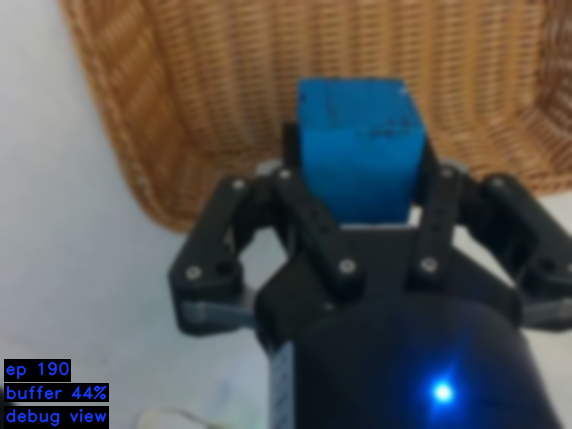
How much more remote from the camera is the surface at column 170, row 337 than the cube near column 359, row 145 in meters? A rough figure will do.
approx. 0.33 meters
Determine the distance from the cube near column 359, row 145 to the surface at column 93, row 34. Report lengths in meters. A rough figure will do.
approx. 0.17 meters
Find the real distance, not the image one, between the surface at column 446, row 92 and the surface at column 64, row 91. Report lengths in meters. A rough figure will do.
approx. 0.26 meters
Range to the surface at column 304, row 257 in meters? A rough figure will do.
approx. 0.15 meters
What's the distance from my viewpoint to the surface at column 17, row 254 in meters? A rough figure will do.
approx. 0.46 meters
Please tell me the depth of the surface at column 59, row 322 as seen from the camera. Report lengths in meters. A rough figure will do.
approx. 0.51 meters
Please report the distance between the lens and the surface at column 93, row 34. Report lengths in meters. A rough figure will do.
approx. 0.29 meters
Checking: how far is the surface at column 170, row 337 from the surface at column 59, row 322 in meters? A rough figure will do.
approx. 0.10 meters
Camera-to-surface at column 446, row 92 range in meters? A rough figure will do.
approx. 0.36 meters
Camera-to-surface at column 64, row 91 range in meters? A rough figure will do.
approx. 0.38 meters
